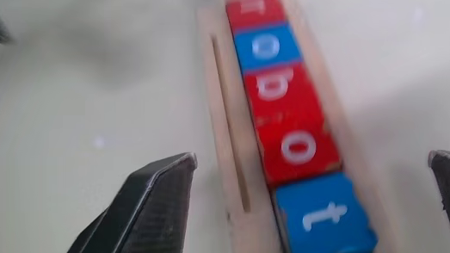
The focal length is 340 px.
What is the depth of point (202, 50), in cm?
18.4
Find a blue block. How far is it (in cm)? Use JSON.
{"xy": [323, 219], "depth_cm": 11.5}
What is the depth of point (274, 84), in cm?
15.4
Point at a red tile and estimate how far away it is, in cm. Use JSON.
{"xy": [255, 9], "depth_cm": 18.7}
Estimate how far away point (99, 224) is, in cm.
6.3
